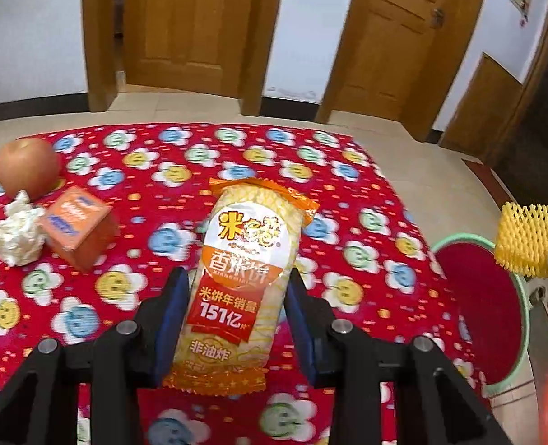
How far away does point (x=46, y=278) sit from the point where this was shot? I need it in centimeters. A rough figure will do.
The depth is 17 centimeters.
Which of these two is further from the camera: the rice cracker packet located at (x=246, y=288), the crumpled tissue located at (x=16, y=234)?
The crumpled tissue, I'd say.
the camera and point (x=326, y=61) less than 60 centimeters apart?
No.
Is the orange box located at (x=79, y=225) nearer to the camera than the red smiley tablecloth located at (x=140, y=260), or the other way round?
I'd say the orange box.
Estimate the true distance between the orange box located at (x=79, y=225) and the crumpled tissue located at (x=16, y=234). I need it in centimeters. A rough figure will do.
It's about 6 centimeters.
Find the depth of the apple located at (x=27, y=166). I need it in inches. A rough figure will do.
7 inches or so.
